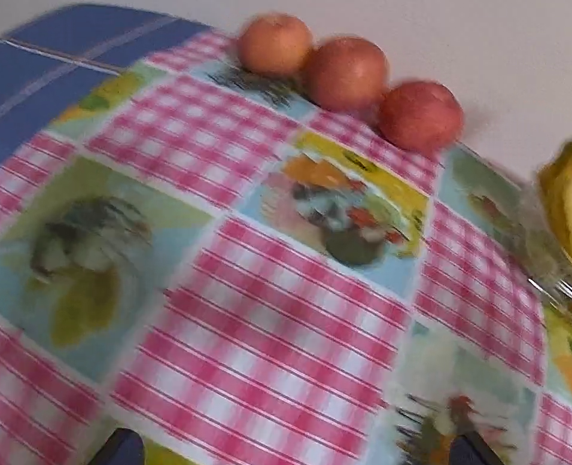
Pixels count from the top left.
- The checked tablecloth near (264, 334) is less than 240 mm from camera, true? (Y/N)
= Y
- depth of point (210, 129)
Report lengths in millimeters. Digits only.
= 266
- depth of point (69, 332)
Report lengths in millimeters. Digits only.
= 155
